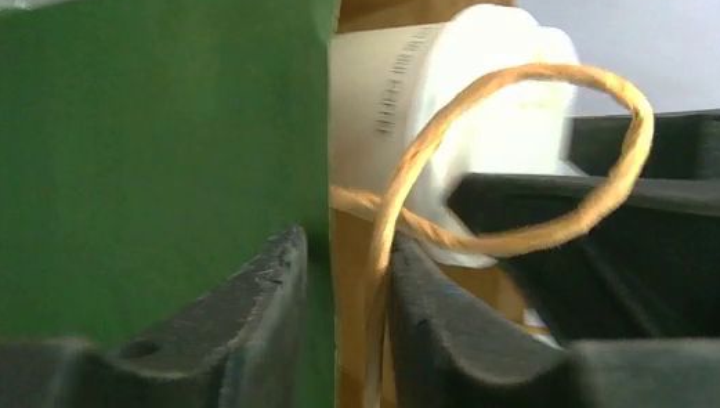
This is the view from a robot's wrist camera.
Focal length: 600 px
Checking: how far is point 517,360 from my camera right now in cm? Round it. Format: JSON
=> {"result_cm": 7}
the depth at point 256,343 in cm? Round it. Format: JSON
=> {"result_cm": 8}
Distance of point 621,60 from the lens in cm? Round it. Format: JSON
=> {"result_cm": 63}
